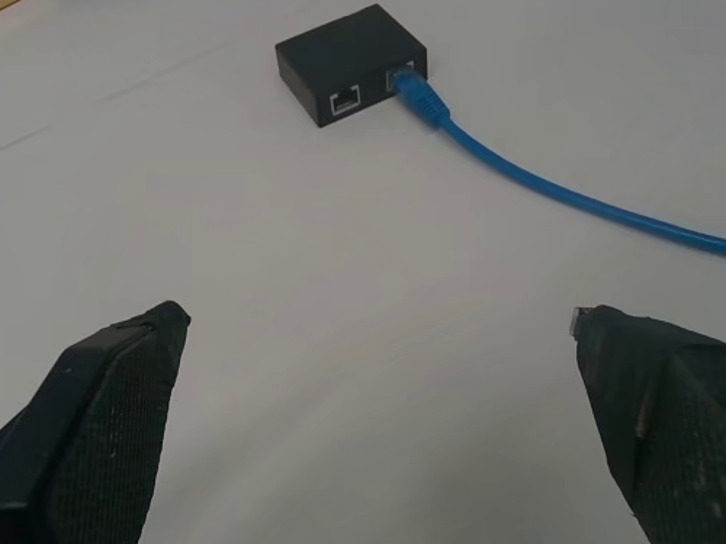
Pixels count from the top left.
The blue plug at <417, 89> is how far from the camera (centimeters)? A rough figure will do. 24 centimeters
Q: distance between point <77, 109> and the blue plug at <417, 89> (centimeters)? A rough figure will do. 17 centimeters
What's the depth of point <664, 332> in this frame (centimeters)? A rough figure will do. 8 centimeters
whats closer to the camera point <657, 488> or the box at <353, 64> Point <657, 488>
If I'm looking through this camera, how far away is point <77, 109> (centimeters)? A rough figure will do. 28 centimeters
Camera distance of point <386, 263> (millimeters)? 202 millimeters
